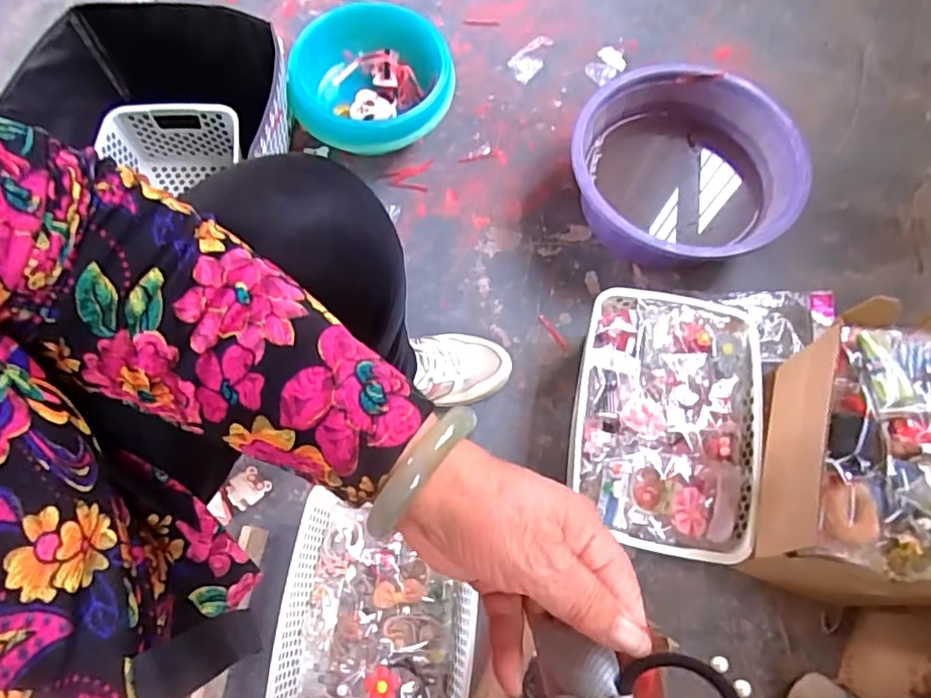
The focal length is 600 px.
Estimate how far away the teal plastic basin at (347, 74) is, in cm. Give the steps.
Edge pixels: (287, 78), (455, 78)
Real size ~ 24.8 cm
Apparent size = 455 - 287 = 168 px
Distance = focal length * real size / apparent size = 600 * 24.8 / 168 = 88.6 cm
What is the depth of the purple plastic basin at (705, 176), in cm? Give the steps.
Edge pixels: (570, 162), (811, 162)
Real size ~ 32.3 cm
Apparent size = 811 - 570 = 241 px
Distance = focal length * real size / apparent size = 600 * 32.3 / 241 = 80.4 cm
